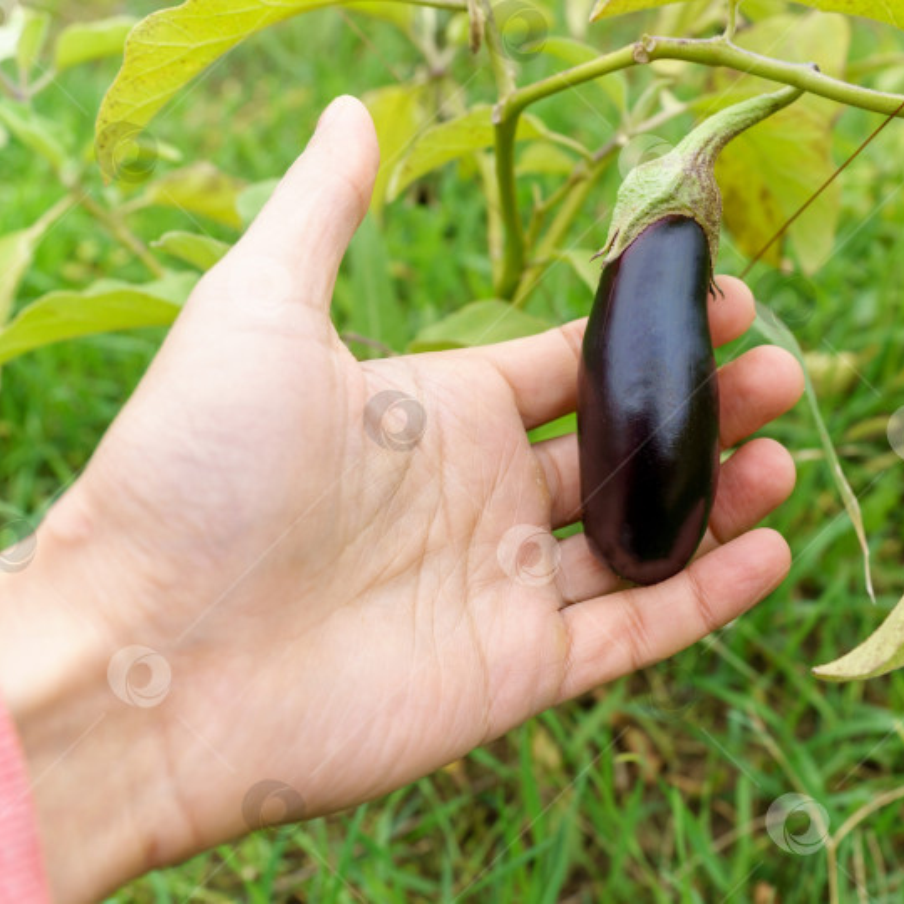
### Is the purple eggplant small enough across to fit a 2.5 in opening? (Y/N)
Y.

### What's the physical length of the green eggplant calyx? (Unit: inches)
2.2 in.

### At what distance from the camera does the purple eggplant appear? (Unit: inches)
15.0 in.

